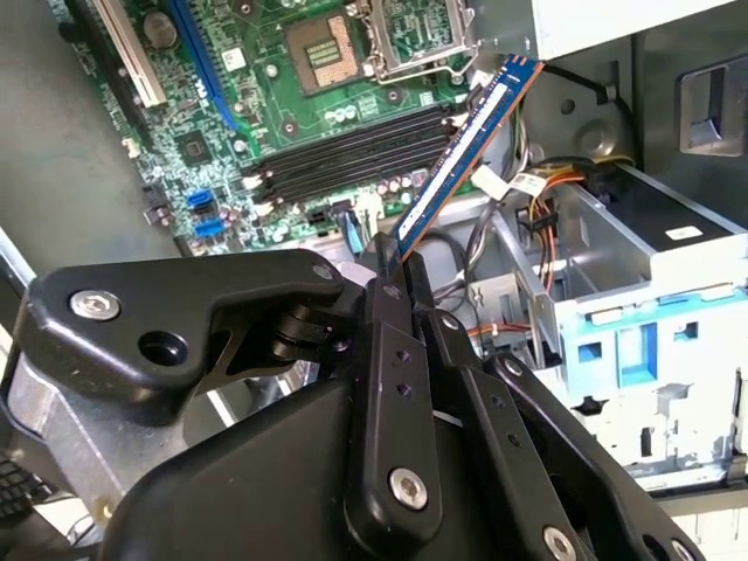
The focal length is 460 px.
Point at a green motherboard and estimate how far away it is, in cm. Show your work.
Position in the image: (274, 143)
Edges: (116, 127), (450, 127)
Span in pixels = 450 - 116 = 334 px
Real span ≈ 23.4 cm
Depth = focal length * real span / span in pixels = 460 * 23.4 / 334 = 32.2 cm
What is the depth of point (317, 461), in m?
0.070
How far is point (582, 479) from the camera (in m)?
0.090
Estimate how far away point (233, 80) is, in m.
0.307
